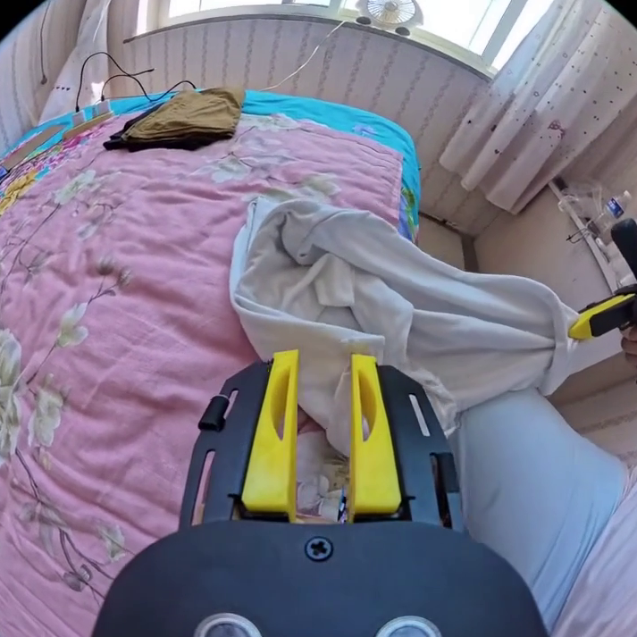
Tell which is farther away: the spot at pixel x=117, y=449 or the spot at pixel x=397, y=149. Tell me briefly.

The spot at pixel x=397, y=149.

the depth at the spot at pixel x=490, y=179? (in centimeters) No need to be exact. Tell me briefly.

97 cm or so.

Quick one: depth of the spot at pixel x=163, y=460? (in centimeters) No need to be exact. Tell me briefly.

About 16 cm.

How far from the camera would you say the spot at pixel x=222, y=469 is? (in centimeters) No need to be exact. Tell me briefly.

The depth is 6 cm.

